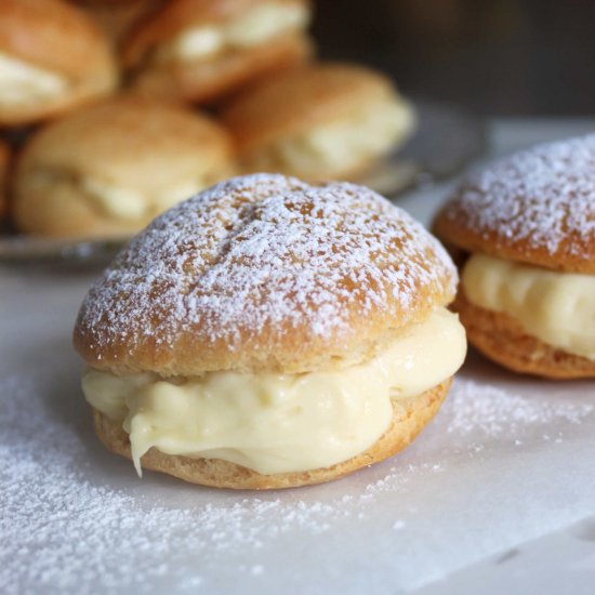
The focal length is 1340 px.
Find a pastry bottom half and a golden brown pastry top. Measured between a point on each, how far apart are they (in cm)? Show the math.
Pastry bottom half: at (259, 481), depth ≈ 24.1 cm
Golden brown pastry top: at (263, 281), depth ≈ 24.0 cm
Offset in the image plane ≈ 3.6 cm
Depth offset = 24.1 − 24.0 = 0.1 cm
Total distance = √(offset in the image plane² + depth offset²) = √(3.6² + 0.1²) = 3.6 cm
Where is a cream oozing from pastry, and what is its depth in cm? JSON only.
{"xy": [280, 402], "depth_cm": 23.4}
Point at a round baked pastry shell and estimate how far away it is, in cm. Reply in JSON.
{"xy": [220, 70], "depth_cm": 43.1}
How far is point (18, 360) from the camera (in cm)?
31.3
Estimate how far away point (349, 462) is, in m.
0.242
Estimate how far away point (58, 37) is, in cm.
40.0
